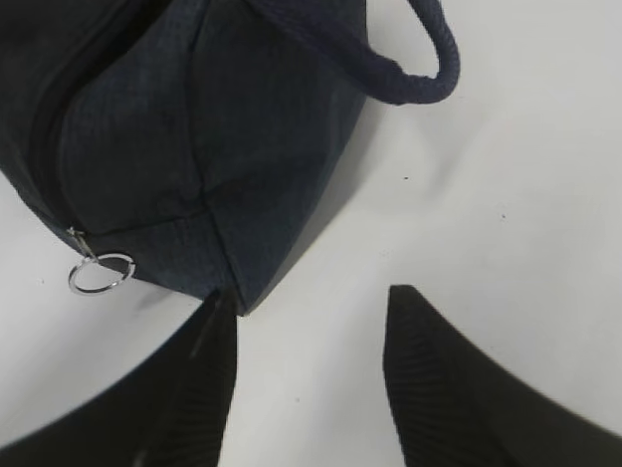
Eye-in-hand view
Please determine whether the lunch bag at x=242, y=125 is closer to the camera than point x=235, y=399. (Use n/a if it's out of view.)
Answer: Yes.
dist point x=123, y=49 to point x=335, y=48? [millimeters]
Answer: Somewhere around 80 millimetres.
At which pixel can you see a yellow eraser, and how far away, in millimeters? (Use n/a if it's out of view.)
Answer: n/a
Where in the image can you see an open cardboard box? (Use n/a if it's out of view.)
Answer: n/a
Taking depth into account, what's the distance between point x=472, y=54 and point x=103, y=426? [millimeters]
Answer: Roughly 416 millimetres in a straight line.
